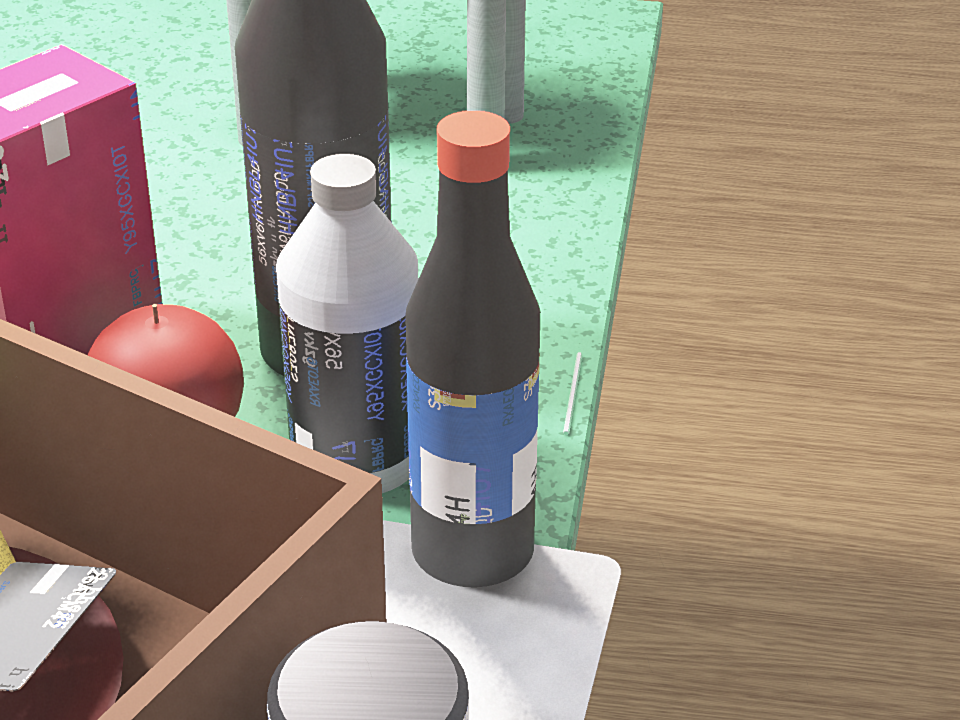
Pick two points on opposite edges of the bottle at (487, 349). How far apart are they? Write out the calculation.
Real size ≈ 5.9 cm
Edge pixels: (406, 349), (539, 349)
Apparent size = 539 - 406 = 133 px
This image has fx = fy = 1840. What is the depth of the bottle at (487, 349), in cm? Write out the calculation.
Depth = focal length · real size / apparent size = 1840 · 5.9 / 133 = 81.6 cm
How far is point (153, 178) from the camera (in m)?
1.178
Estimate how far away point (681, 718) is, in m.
1.964
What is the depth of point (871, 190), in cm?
283.7
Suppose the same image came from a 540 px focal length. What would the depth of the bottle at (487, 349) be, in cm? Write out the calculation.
Depth = focal length · real size / apparent size = 540 · 5.9 / 133 = 24.0 cm
